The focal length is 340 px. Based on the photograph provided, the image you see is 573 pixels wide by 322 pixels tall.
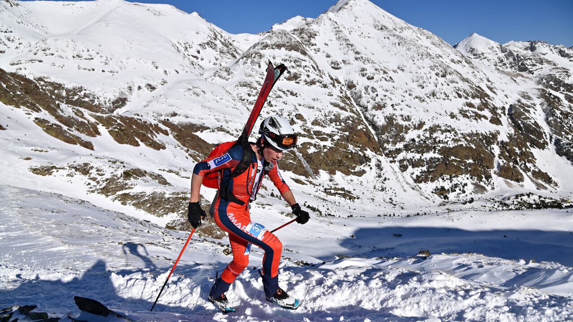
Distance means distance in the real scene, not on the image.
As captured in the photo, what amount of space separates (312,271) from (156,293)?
3.07 meters

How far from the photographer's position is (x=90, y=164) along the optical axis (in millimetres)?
23266

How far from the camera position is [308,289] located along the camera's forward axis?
6.14 metres

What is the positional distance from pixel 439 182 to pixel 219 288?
65.0 metres

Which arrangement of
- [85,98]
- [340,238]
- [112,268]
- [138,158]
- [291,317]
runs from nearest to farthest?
1. [291,317]
2. [112,268]
3. [340,238]
4. [138,158]
5. [85,98]

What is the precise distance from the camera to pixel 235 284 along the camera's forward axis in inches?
245

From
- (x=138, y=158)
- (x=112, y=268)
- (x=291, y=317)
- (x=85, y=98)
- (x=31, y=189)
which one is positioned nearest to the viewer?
(x=291, y=317)

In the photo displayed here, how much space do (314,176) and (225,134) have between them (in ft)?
52.0

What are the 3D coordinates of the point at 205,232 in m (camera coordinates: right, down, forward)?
(-4.58, 4.05, 19.16)

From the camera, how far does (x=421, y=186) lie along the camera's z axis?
205 feet

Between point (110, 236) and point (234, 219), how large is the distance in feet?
26.8

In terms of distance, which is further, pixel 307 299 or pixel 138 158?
pixel 138 158

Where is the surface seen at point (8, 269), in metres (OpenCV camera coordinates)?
(-5.58, 2.17, 6.84)

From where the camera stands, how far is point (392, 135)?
73.3 metres

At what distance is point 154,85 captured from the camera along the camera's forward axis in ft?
233

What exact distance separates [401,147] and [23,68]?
73.4 meters

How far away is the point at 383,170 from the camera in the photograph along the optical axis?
2527 inches

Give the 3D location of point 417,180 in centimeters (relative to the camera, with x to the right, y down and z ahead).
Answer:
(2465, 376, 6419)

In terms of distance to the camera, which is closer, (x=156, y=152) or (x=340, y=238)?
(x=340, y=238)

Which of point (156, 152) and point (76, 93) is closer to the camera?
point (156, 152)

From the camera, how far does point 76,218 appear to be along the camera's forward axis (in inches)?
524

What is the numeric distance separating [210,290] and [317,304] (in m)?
1.89

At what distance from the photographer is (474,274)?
285 inches
